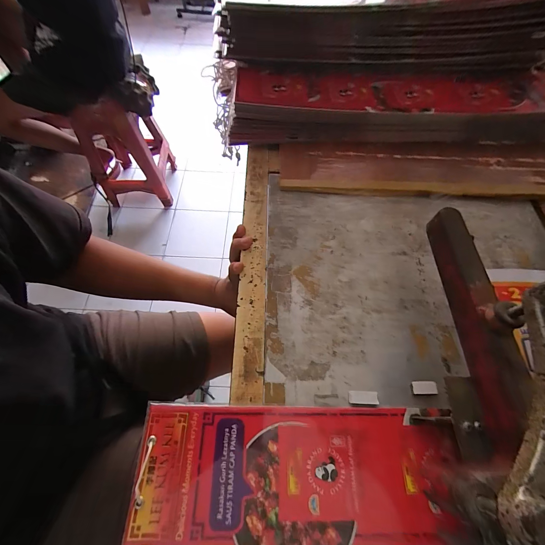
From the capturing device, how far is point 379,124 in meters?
0.43

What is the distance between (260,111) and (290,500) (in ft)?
1.55

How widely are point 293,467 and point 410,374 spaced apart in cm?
15.4

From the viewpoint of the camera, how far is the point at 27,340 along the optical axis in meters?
0.30

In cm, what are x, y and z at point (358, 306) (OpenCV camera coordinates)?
(10.4, 4.1, 32.6)

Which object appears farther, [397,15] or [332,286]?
[397,15]

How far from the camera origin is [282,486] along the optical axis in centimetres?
24.1

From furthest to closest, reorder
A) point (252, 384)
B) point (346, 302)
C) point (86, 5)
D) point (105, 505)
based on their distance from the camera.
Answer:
point (86, 5), point (105, 505), point (346, 302), point (252, 384)

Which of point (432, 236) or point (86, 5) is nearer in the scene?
point (432, 236)

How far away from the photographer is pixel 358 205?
15.73 inches

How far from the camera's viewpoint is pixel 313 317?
31.8cm

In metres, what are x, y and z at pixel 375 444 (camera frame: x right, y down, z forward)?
(0.100, 0.166, 0.260)

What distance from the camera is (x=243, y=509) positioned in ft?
0.76

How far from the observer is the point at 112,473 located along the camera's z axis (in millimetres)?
383

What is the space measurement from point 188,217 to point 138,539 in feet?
4.95

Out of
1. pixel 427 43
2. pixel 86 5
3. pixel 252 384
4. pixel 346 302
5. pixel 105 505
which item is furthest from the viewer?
pixel 86 5

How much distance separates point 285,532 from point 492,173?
1.783ft

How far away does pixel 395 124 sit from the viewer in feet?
1.41

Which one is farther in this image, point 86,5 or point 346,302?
point 86,5

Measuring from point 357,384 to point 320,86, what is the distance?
0.45 m

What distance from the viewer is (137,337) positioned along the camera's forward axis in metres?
0.53

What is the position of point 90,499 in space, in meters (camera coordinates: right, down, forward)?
(-0.247, 0.307, 0.363)

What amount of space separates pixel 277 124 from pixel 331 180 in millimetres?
123
